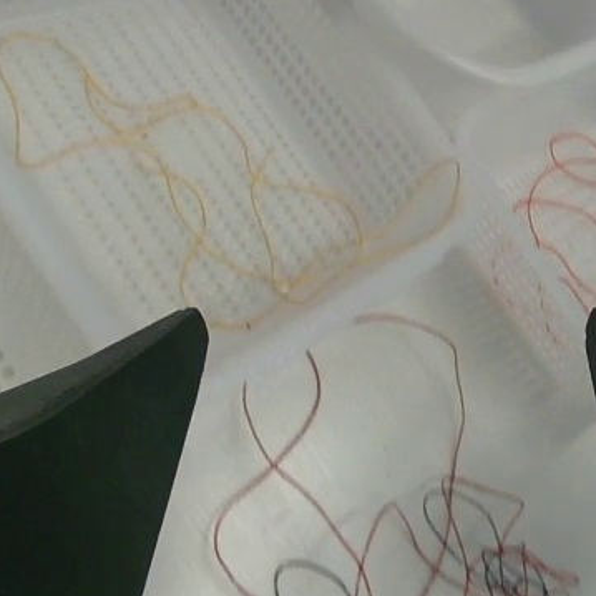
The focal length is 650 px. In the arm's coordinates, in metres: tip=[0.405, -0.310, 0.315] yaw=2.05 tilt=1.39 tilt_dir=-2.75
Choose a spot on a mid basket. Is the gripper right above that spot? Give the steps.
Mid basket: at (364, 73)
Spot straight below the gripper: (168, 493)
Error right in the image ~ 0.083 m
Error up in the image ~ 0.280 m
Image right, in the arm's axes = (cos(yaw), sin(yaw)) = (cos(2.05), sin(2.05)) = (-0.461, 0.887)
Image up, in the arm's axes = (-sin(yaw), cos(yaw)) = (-0.887, -0.461)
Move = error right * image right + error up * image up = 0.083 * (-0.461, 0.887) + 0.280 * (-0.887, -0.461) = (-0.287, -0.055) m
Goal = tip + move = (0.405, -0.310) + (-0.287, -0.055) = (0.118, -0.365) m
Distance to move = sqrt((-0.287)**2 + (-0.055)**2) = 0.292 m
Lined up (within 0.02 m)? 0.292 >= 0.02, so no
